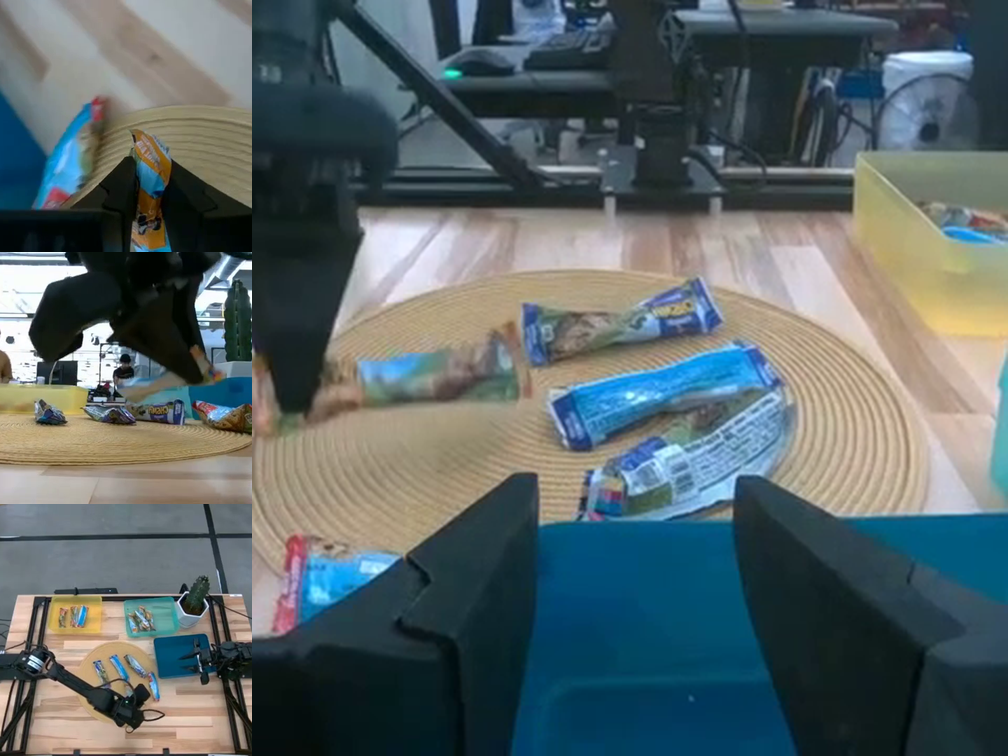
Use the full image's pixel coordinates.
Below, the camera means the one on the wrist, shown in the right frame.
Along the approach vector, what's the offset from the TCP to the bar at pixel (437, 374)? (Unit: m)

Still 0.219 m.

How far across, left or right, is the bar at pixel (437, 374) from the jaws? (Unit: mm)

For the bar at pixel (437, 374): 79 mm left.

